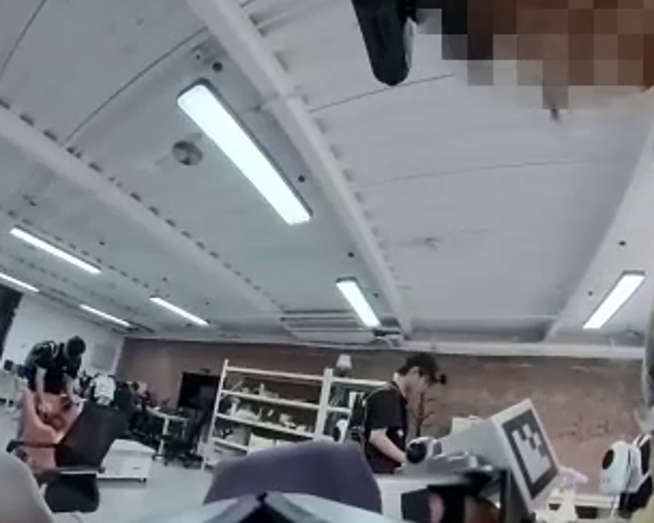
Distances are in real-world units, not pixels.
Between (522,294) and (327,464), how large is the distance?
4089 mm

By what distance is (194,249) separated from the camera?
355.0 cm

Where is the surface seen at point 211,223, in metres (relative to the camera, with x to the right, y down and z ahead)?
(-1.160, -0.415, 3.215)

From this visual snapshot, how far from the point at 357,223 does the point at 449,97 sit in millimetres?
1145

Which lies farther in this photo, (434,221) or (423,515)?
(434,221)

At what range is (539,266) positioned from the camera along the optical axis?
308.4cm

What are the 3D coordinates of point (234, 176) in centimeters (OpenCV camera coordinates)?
(-72.3, -70.9, 260.0)

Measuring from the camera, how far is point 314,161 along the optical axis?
2.126 metres

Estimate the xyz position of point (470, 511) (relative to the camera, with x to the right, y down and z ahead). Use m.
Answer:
(0.094, 0.140, 0.154)

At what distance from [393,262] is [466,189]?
3.948ft

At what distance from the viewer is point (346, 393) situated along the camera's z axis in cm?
440.7

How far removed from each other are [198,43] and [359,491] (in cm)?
213.8

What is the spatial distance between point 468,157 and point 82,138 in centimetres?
287.5

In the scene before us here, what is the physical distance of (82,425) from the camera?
57.45 inches

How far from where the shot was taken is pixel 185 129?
2.187m

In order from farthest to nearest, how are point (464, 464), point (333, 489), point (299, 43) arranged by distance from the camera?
point (299, 43), point (464, 464), point (333, 489)

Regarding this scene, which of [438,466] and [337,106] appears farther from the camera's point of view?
[337,106]

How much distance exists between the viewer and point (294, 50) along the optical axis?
5.558ft

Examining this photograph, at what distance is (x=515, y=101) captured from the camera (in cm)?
179.0

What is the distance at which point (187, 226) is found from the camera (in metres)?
3.296

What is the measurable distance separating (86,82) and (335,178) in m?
1.823

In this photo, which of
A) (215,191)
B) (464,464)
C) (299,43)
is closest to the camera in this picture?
(464,464)

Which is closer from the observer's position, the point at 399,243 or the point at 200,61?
the point at 200,61
